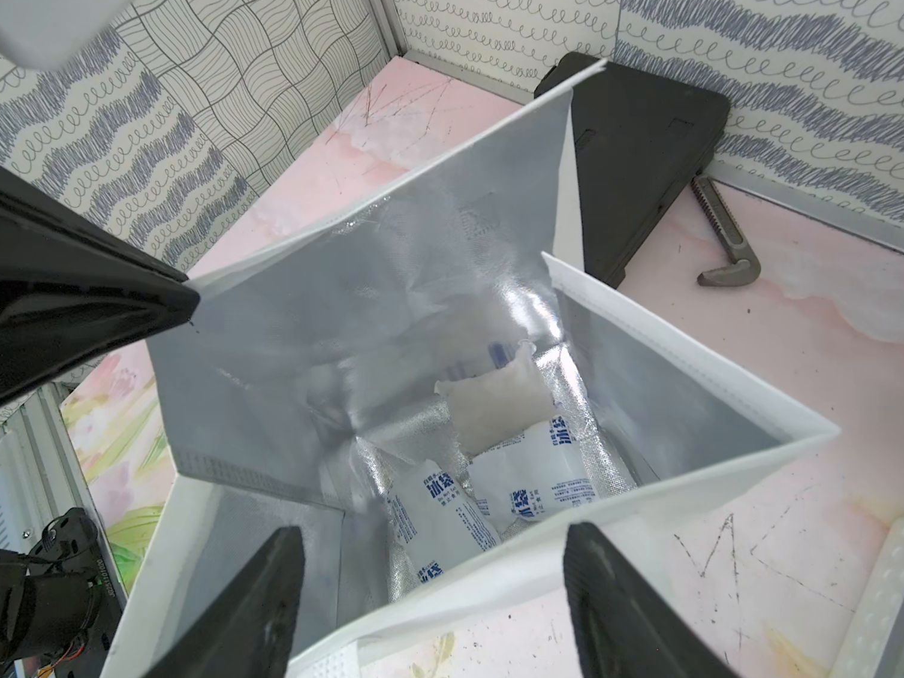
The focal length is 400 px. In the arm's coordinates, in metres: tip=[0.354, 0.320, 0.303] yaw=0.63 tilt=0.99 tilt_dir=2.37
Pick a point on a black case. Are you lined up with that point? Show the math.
Black case: pixel (648, 123)
Where the gripper would land, going straight down: (513, 552)
Gap right in the picture ≈ 0.167 m
Gap up in the picture ≈ 0.346 m
Picture right, in the arm's axes = (cos(yaw), sin(yaw)) = (cos(0.63), sin(0.63)) = (0.808, 0.589)
Picture up, in the arm's axes = (-sin(yaw), cos(yaw)) = (-0.589, 0.808)
Move = gap right · picture right + gap up · picture up = 0.167 · (0.808, 0.589) + 0.346 · (-0.589, 0.808) = (-0.069, 0.378) m
New position = tip + move = (0.354, 0.320) + (-0.069, 0.378) = (0.285, 0.698) m
Length of the move = √((-0.069)² + 0.378²) = 0.384 m
Lined up (within 0.02 m)? 0.384 ≥ 0.02, so no
